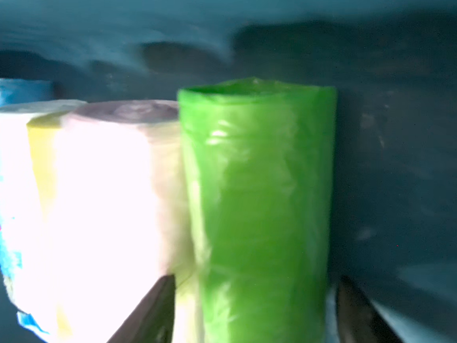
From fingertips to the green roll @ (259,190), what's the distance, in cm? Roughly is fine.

Distance is 5 cm.

